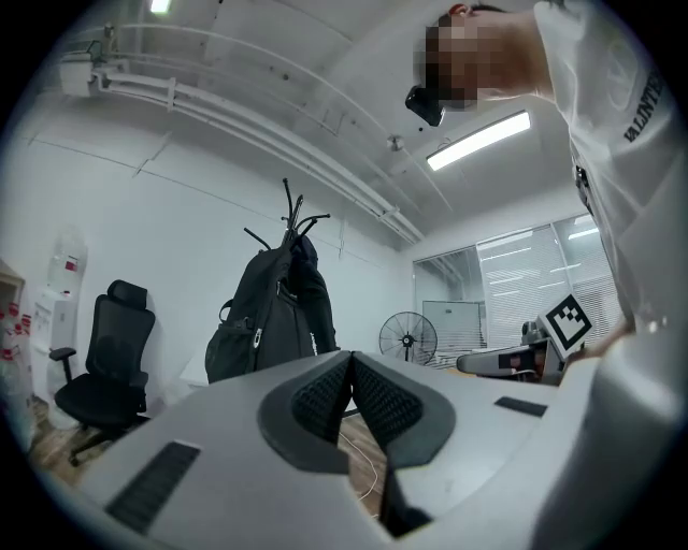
Of the spot at pixel column 429, row 182 and the backpack located at column 269, row 321, the shallower in depth is the backpack located at column 269, row 321.
Between the spot at pixel column 346, row 203 and the spot at pixel column 404, row 349, the more distant from the lens is the spot at pixel column 346, row 203.
The distance of the spot at pixel column 487, row 226 from the backpack located at column 269, row 321 is about 2.82 m.
The estimated depth of the spot at pixel column 431, row 165 from the camera is 1.48 m.
The extra depth of the spot at pixel column 369, row 170 over the spot at pixel column 487, row 226 is 0.48 m.
The spot at pixel column 367, row 266 lies at roughly 2.38 m from the camera.
distance from the spot at pixel column 431, row 165 to the spot at pixel column 369, row 170 is roughly 1.16 m
